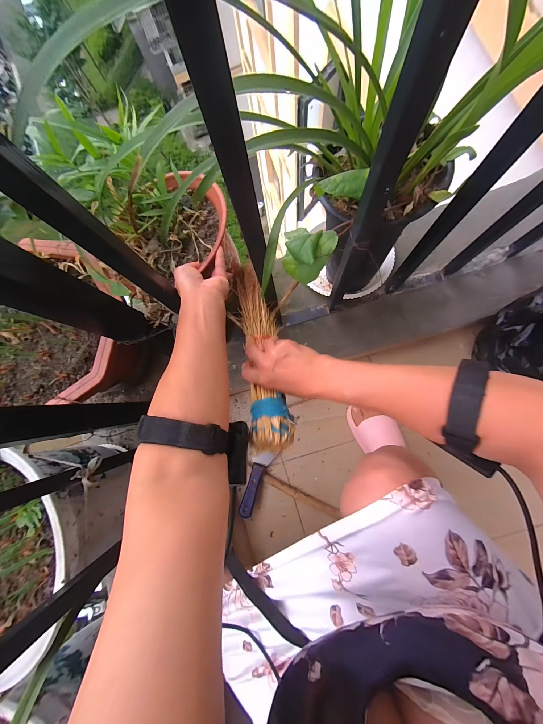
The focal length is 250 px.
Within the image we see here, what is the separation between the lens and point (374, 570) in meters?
0.26

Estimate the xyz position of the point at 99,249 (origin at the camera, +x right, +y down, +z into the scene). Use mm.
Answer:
(-146, -95, 214)

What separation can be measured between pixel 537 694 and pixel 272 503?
561 millimetres

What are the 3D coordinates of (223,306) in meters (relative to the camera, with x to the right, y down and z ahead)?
(-0.060, -0.068, 0.311)

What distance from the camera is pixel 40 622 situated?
0.25 meters

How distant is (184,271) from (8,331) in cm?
34.7

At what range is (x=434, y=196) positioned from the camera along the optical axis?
0.31m

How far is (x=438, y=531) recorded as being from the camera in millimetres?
241

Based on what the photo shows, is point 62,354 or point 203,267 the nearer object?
point 203,267

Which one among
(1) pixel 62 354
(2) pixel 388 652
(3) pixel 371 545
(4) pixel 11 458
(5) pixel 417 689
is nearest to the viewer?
(5) pixel 417 689

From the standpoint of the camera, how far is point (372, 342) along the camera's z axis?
56.3cm

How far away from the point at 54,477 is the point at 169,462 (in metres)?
0.22

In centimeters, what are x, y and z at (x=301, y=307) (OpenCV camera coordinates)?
(6.7, -12.4, 57.4)

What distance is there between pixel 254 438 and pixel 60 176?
445mm

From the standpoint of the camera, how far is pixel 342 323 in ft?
1.86

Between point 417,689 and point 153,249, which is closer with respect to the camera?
point 417,689

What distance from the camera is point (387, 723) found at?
17.2 centimetres

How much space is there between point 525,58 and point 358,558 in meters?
0.44

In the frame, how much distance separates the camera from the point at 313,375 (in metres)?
0.30

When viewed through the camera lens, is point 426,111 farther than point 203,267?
No

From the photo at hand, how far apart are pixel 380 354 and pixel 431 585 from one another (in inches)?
20.13

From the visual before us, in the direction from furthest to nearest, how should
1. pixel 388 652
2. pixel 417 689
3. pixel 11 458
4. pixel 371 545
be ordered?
pixel 11 458, pixel 371 545, pixel 388 652, pixel 417 689

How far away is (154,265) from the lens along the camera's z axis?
1.337 ft
